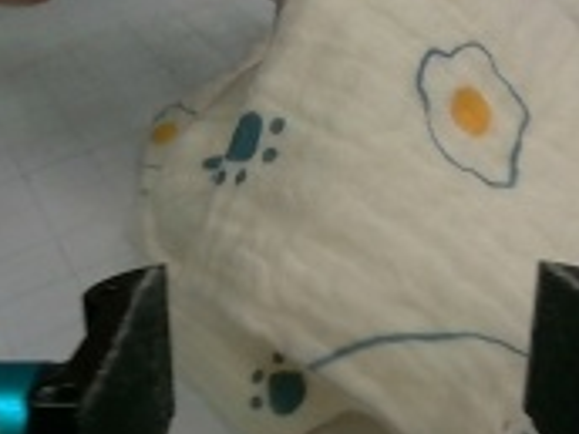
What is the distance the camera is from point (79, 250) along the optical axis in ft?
0.738

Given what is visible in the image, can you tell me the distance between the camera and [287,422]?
165 mm

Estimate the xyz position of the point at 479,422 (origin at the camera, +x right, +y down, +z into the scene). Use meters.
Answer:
(0.039, 0.042, 0.147)

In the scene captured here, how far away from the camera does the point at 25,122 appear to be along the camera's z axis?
28.4 centimetres

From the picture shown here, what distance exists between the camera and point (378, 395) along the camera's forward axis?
14.6cm

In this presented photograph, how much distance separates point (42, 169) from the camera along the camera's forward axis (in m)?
0.259

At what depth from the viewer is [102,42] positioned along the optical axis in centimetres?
32.9

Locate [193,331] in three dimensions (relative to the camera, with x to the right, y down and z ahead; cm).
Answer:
(-2.4, 2.9, 18.4)

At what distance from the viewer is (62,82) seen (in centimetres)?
30.4

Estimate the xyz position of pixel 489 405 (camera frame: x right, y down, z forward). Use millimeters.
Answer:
(41, 39, 148)

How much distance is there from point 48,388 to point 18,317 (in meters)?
0.142

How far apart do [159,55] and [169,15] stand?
3.8cm

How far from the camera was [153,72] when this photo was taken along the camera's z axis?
11.99 inches

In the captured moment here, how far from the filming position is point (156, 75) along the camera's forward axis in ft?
0.994
